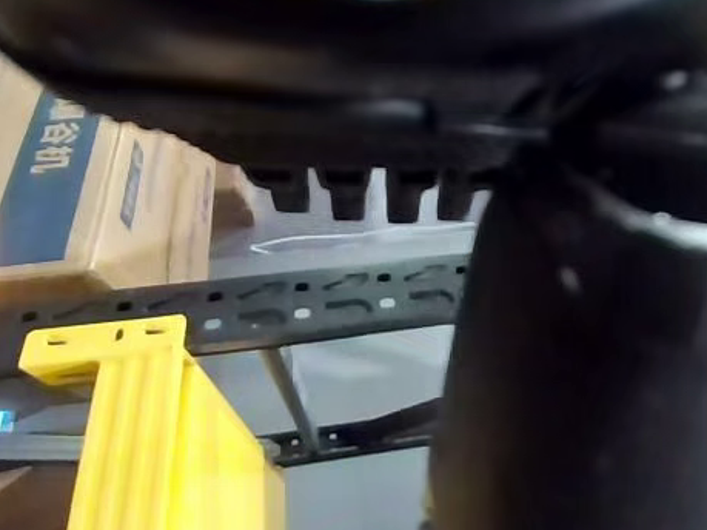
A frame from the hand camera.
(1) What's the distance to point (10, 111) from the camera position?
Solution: approx. 556 mm
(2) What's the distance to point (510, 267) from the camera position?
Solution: approx. 54 mm
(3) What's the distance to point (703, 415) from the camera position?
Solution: approx. 41 mm
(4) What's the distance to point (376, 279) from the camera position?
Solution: approx. 323 mm
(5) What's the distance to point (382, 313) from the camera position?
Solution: approx. 310 mm
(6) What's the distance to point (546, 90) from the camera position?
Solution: approx. 47 mm
